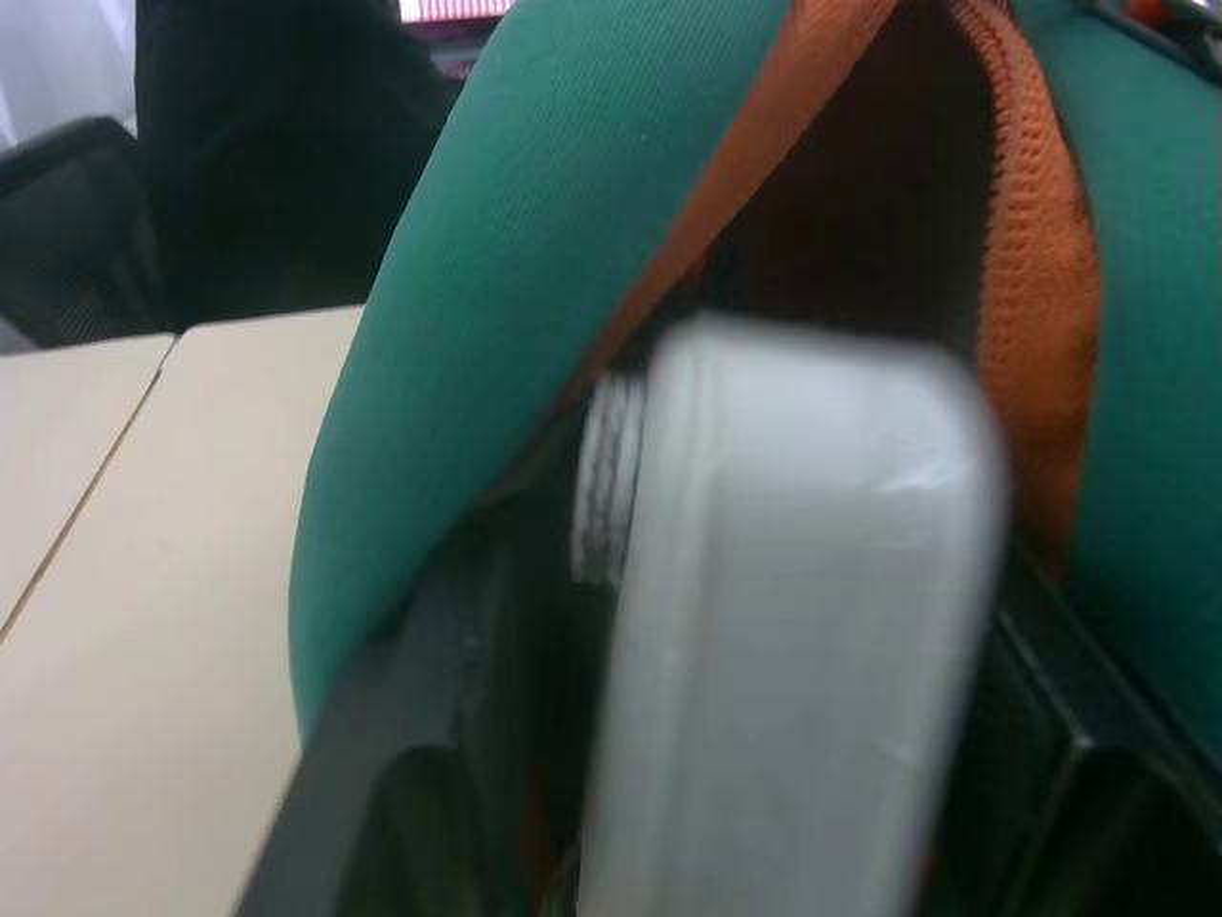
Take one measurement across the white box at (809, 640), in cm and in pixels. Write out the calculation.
Physical size ≈ 2.9 cm
Edges: (617, 612), (974, 664)
Size in the image = sqrt((974 - 617)^2 + (664 - 612)^2) = 361 px
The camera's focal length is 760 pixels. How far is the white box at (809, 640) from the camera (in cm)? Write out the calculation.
Distance = focal length * physical size / size in the image = 760 * 2.9 / 361 = 6.1 cm
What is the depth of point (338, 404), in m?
0.07
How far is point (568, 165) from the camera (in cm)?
6.4
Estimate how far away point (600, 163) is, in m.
0.06
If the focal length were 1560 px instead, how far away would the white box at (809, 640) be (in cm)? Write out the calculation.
Distance = focal length * physical size / size in the image = 1560 * 2.9 / 361 = 12.5 cm
